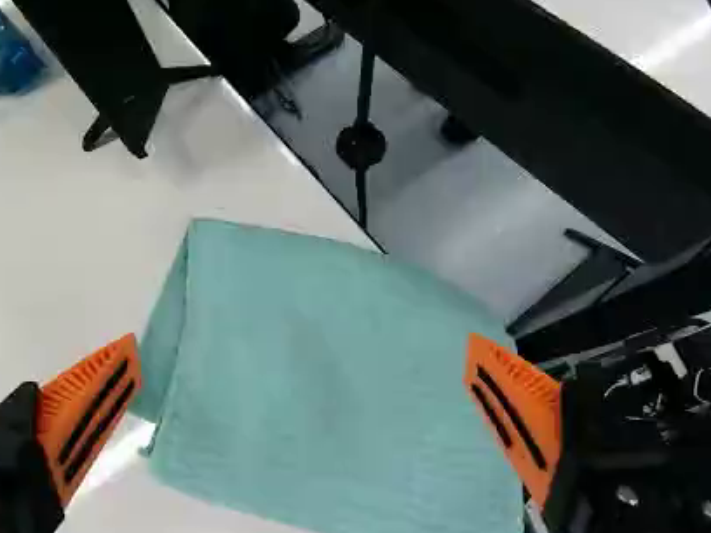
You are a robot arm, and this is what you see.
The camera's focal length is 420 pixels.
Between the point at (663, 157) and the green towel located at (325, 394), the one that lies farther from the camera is the green towel located at (325, 394).
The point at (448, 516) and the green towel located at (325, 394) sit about 10.4cm from each other.
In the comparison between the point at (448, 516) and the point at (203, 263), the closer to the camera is the point at (448, 516).
